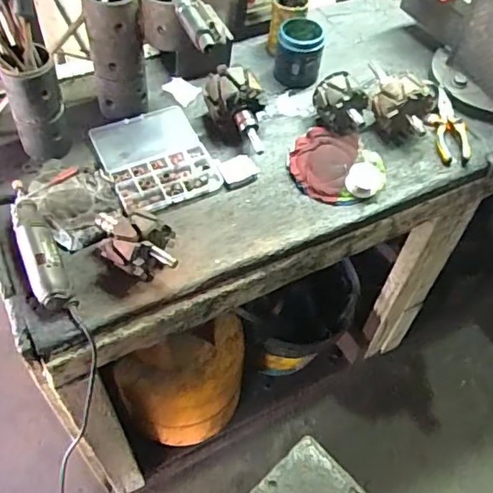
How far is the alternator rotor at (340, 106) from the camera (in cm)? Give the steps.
Opposite edges: (340, 71), (340, 134)
Actual size across the line of sight ≈ 11.9 cm
Size in pixels = 134 - 71 = 63 px
Focal length ≈ 520 px
Distance = focal length * actual size / size in pixels = 520 * 11.9 / 63 = 98.2 cm
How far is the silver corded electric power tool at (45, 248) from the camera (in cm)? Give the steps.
Opposite edges: (21, 200), (58, 309)
Actual size across the line of sight ≈ 16.7 cm
Size in pixels = sqrt((58 - 21)^2 + (309 - 200)^2) = 115 px
Distance = focal length * actual size / size in pixels = 520 * 16.7 / 115 = 75.5 cm
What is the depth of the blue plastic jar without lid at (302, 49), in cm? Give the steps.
Opposite edges: (303, 17), (293, 88)
Actual size across the line of sight ≈ 14.3 cm
Size in pixels = sqrt((303 - 293)^2 + (88 - 17)^2) = 72 px
Distance = focal length * actual size / size in pixels = 520 * 14.3 / 72 = 103.3 cm
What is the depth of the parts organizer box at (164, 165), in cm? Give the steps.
Opposite edges: (108, 175), (202, 143)
Actual size across the line of sight ≈ 17.2 cm
Size in pixels = sqrt((202 - 108)^2 + (175 - 143)^2) = 99 px
Distance = focal length * actual size / size in pixels = 520 * 17.2 / 99 = 90.3 cm
